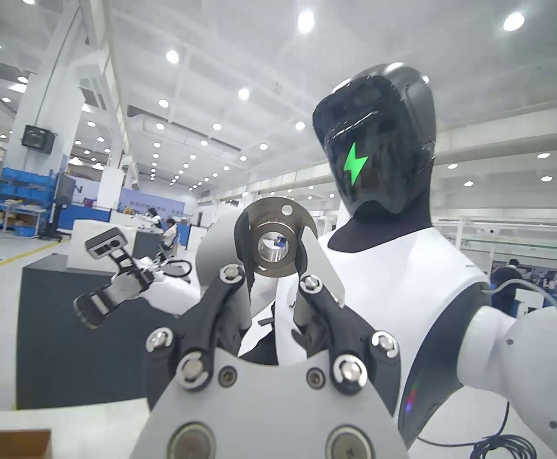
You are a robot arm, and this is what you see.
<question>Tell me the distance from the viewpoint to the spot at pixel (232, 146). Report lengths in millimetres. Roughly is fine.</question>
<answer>7659</answer>
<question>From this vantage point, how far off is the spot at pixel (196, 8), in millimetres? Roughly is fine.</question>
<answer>3447</answer>
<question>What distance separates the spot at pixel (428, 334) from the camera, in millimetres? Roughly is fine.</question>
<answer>208</answer>
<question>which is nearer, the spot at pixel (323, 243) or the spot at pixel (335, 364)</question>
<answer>spot at pixel (335, 364)</answer>
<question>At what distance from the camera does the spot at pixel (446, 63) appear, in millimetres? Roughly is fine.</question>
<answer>3510</answer>
